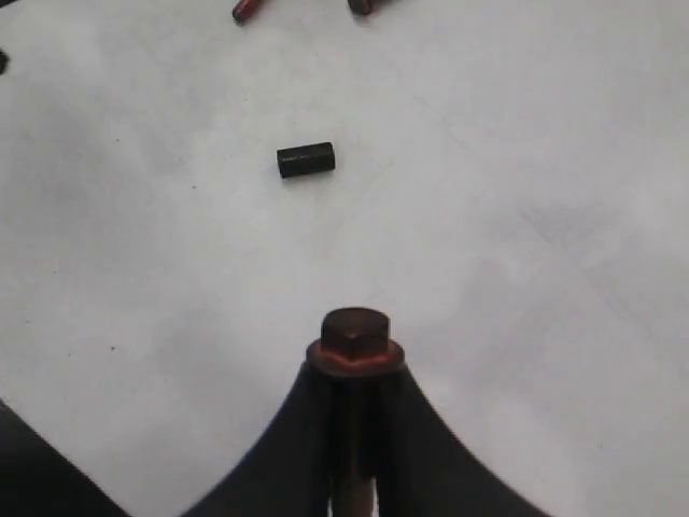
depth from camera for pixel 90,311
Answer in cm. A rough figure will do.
31
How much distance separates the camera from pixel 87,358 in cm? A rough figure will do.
30
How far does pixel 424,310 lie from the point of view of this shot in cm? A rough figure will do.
34
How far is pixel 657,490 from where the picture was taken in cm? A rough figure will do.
36
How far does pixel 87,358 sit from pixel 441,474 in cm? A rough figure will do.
28
